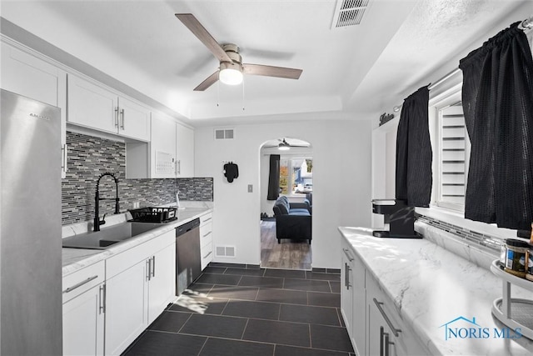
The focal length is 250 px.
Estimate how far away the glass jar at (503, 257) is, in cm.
90.4
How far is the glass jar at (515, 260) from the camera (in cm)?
85.3
